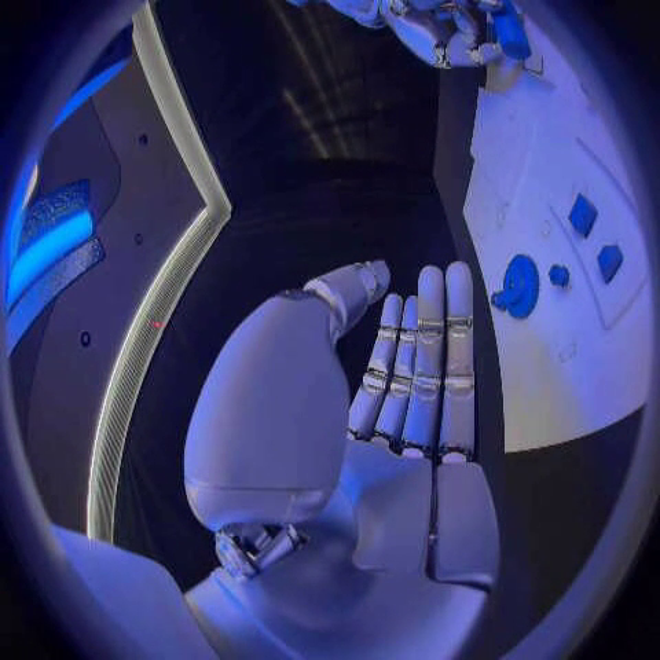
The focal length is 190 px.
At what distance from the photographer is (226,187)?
1705 mm

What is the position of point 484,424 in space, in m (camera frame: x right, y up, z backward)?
(0.252, -0.125, -0.233)

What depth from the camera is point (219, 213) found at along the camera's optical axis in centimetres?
166.3

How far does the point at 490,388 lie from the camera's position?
233mm

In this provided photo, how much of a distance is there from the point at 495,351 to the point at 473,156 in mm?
293

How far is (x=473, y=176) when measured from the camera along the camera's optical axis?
25.3 centimetres

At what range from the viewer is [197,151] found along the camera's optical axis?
1.348 m

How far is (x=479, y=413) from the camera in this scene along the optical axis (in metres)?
0.257

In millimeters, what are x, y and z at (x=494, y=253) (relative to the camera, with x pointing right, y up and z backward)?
(254, 96, -218)

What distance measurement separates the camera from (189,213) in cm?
138.5

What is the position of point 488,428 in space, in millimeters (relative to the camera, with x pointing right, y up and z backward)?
(248, -125, -218)

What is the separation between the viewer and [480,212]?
24.9 cm

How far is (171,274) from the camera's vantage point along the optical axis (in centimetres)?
116.3
